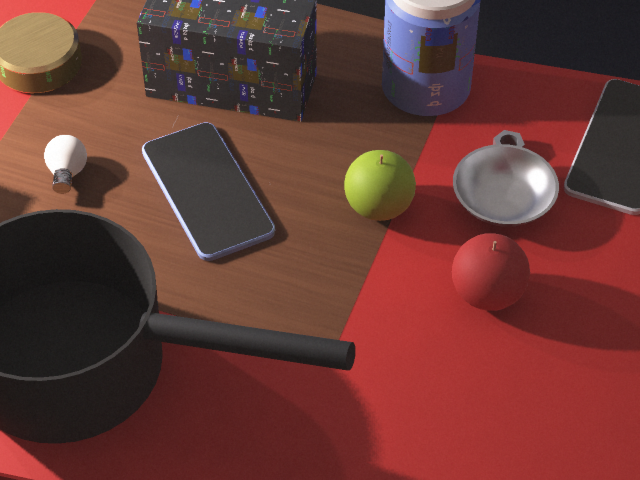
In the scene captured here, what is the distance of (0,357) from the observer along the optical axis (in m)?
1.270

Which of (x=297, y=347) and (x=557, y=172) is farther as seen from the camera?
(x=557, y=172)

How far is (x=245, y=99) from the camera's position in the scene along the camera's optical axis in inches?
56.60

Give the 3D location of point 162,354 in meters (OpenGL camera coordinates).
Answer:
(-0.133, -0.096, -1.274)

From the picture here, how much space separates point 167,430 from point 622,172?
1.595 ft

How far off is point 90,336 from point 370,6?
147.0 centimetres

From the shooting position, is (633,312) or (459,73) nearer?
(633,312)

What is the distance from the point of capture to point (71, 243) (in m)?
1.281

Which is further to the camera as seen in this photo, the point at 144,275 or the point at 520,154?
the point at 520,154

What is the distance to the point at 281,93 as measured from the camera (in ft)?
4.660

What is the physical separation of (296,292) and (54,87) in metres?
0.339

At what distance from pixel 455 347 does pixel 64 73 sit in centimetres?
47.5

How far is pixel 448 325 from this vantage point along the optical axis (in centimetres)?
129.6

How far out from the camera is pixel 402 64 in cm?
140.2

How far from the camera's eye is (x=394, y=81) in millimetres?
1428

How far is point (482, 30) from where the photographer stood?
2602 mm

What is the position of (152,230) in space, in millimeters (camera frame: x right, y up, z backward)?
(-151, 9, -1362)

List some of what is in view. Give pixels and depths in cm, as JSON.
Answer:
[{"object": "can", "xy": [38, 52], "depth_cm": 145.5}, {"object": "pot", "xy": [90, 313], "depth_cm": 129.9}]
